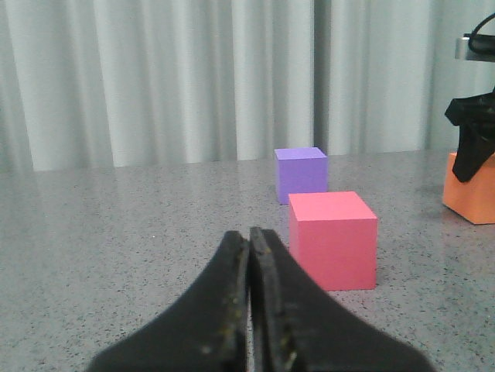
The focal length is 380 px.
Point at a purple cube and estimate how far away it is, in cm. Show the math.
Position in the image: (301, 174)
Endpoints: (275, 176), (327, 175)
Span in the image = sqrt((327 - 275)^2 + (176 - 175)^2) = 52 px
Real span ≈ 6.5 cm
Distance from the camera = focal length * real span / span in the image = 380 * 6.5 / 52 = 47.5 cm
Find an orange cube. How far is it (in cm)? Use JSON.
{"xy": [472, 194], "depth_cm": 40.2}
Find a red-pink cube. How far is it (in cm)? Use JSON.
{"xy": [332, 241], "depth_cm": 29.0}
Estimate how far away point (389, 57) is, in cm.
70.8
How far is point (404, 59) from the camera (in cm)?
69.8
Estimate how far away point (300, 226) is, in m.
0.287
